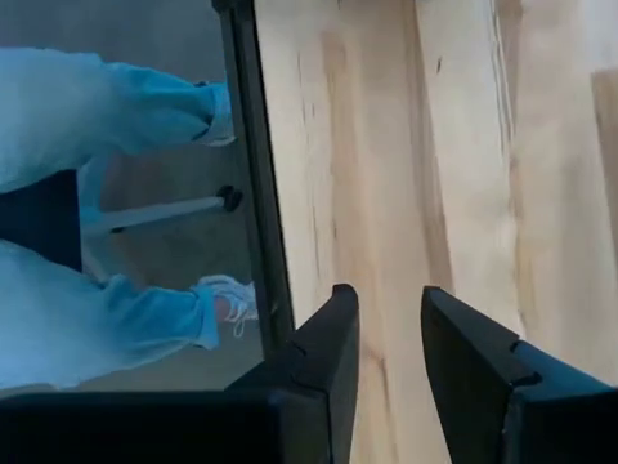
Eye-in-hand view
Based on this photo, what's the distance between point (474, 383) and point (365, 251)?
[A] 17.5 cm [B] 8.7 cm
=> A
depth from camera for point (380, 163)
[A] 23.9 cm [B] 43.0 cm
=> A
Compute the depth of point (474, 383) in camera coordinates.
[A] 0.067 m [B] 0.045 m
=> A
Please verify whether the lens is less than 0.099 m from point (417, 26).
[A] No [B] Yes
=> A
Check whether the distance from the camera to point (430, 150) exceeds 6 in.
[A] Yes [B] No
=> A
